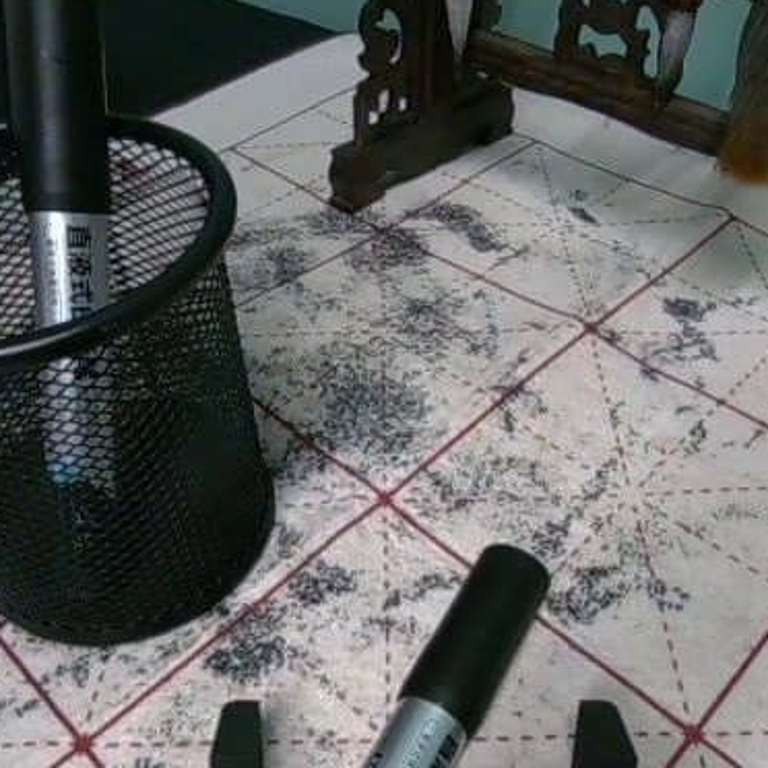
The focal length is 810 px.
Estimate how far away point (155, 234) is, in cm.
19.7
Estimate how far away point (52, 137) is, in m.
0.17
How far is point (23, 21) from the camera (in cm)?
16.3
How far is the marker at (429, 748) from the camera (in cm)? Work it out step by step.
Physical size ≈ 1.6 cm
Edges: (389, 726), (456, 763)
Size in the image = √((456 − 389)² + (763 − 726)²) = 77 px
Depth = focal length × physical size / size in the image = 810 × 1.6 / 77 = 16.8 cm
